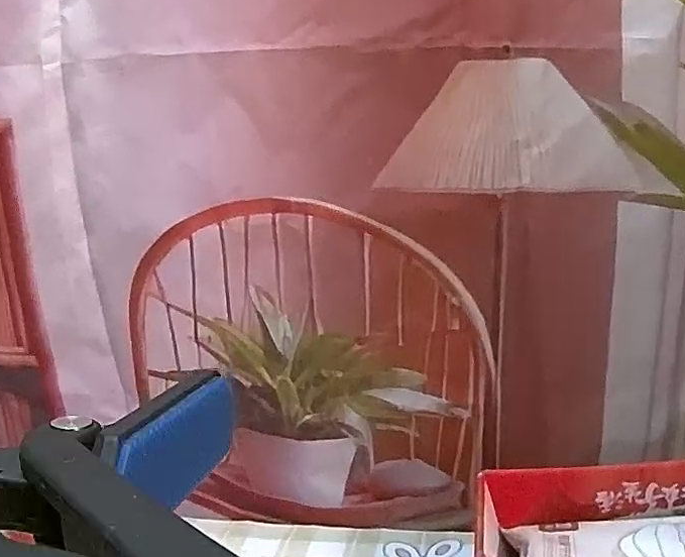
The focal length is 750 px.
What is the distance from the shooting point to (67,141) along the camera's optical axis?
2.472 ft

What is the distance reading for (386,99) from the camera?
2.129ft

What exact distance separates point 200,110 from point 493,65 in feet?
0.918

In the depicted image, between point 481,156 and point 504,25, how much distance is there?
116 millimetres

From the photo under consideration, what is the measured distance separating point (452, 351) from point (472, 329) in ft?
0.099

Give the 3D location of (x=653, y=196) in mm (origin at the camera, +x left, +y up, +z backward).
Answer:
(-275, 71, -628)

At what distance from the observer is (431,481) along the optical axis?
2.519 feet

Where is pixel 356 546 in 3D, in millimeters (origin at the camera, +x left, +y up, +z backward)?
(-7, -253, -683)

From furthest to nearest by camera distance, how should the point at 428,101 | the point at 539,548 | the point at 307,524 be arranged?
1. the point at 307,524
2. the point at 428,101
3. the point at 539,548

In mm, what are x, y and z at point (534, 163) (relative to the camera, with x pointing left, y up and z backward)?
(-166, 99, -635)

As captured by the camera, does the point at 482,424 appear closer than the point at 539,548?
No

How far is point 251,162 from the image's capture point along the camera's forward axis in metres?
0.701

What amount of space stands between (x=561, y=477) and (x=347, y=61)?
395mm

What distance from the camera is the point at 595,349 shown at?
68.8 cm

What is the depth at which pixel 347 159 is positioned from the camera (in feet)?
2.213

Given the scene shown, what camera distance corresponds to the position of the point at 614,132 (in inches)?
24.14

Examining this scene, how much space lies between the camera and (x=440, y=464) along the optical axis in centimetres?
75.9

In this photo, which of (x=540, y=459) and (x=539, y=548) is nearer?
(x=539, y=548)

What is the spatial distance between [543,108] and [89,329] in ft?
1.790

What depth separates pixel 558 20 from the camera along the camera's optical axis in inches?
23.26

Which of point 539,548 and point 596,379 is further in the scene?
point 596,379

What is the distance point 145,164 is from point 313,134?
0.183 m

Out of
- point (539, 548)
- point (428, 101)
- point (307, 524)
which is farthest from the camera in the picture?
point (307, 524)
